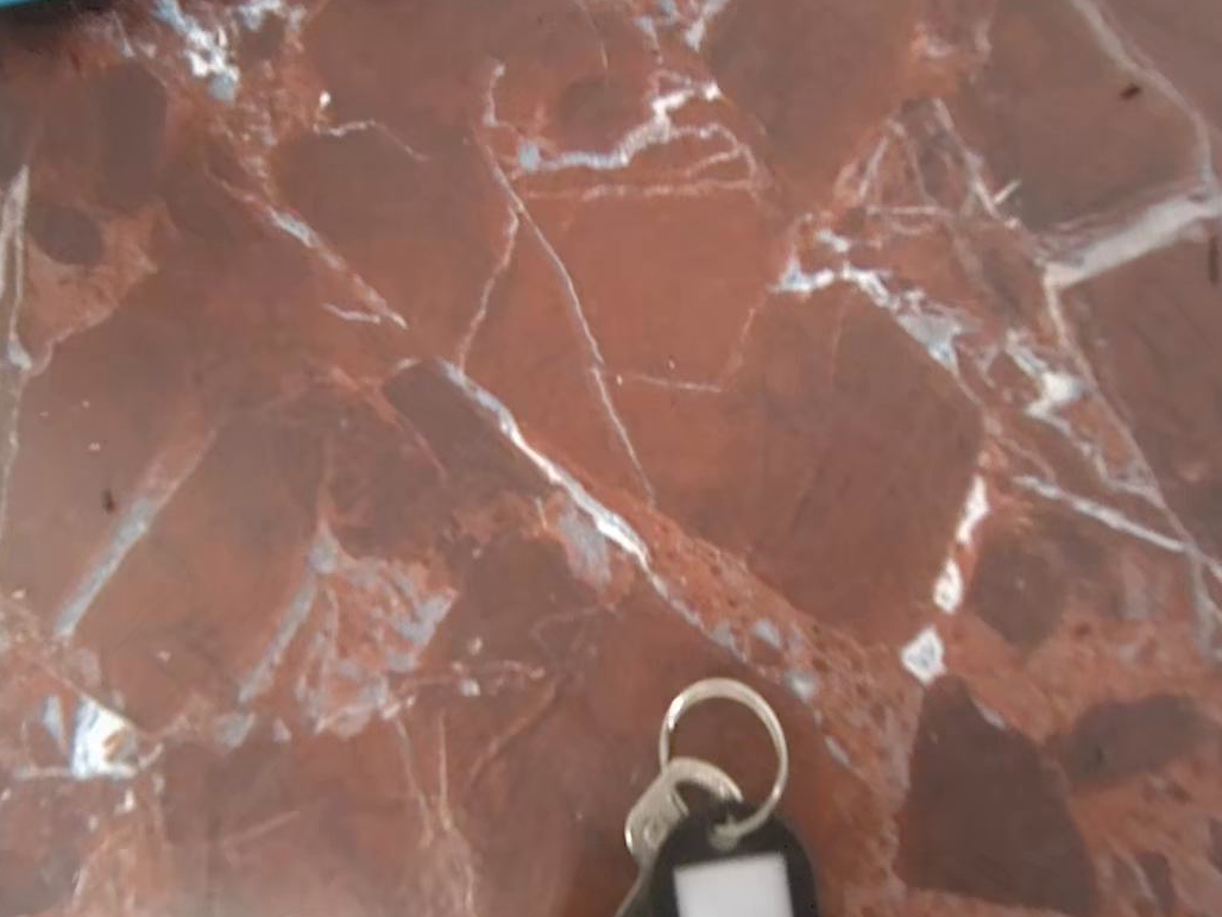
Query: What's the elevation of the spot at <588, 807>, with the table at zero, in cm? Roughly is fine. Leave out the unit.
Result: 0
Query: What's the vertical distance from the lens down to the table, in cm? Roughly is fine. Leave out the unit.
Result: 11
